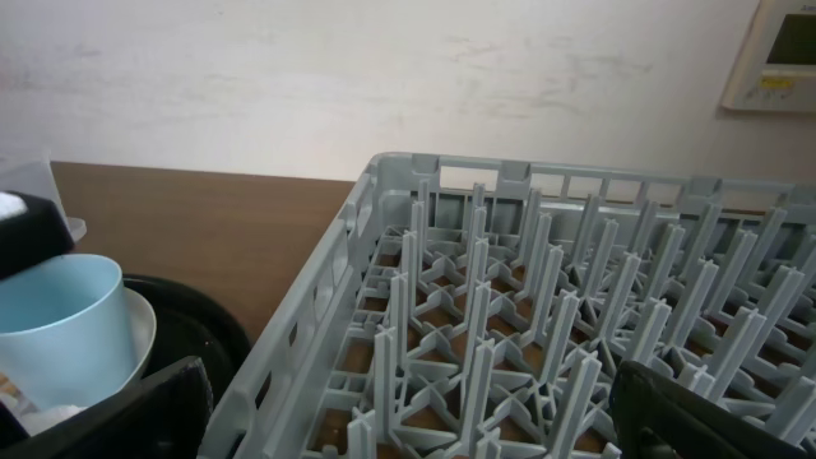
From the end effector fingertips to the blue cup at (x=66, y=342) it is 209 mm.
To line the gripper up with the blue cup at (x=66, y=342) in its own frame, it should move 173 mm to the left and 69 mm down.
